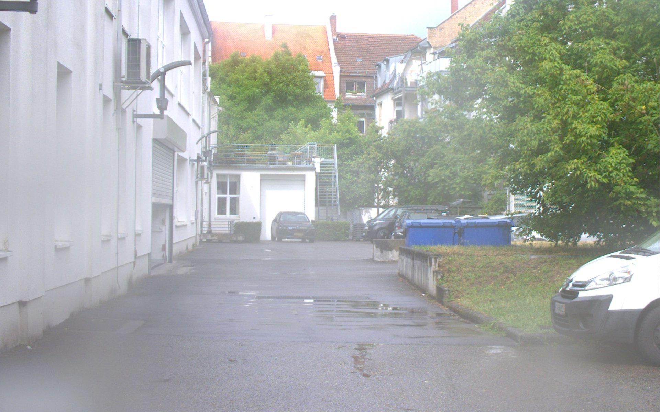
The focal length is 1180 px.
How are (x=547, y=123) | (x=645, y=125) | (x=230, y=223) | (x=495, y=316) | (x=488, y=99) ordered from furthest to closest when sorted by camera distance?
(x=230, y=223)
(x=488, y=99)
(x=645, y=125)
(x=547, y=123)
(x=495, y=316)

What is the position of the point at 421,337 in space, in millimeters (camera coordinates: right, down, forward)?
(1129, 1624, 14145)

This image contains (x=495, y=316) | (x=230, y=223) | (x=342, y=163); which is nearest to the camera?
(x=495, y=316)

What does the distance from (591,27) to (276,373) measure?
1442 centimetres

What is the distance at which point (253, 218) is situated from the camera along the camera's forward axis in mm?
53628

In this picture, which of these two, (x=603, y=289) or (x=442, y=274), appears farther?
(x=442, y=274)

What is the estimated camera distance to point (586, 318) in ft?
40.2

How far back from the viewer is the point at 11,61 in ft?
39.0

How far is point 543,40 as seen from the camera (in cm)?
2259

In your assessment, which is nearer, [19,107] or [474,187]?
[19,107]

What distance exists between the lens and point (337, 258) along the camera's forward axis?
3447 centimetres

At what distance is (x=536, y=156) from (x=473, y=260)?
2.24m

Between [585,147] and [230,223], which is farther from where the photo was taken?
[230,223]

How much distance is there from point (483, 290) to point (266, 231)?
33.9 meters

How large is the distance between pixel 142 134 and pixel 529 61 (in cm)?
846

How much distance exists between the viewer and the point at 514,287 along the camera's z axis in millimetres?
19772

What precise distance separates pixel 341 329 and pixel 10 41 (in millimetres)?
5423

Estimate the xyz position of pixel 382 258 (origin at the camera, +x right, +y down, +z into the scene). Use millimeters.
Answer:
(1603, 1655, 34556)

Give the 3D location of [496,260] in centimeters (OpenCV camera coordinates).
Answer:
(311, 108, 2163)

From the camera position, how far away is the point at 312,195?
211 feet

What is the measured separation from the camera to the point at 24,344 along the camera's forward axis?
475 inches

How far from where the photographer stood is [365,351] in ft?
41.7

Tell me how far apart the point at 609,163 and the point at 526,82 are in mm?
2719
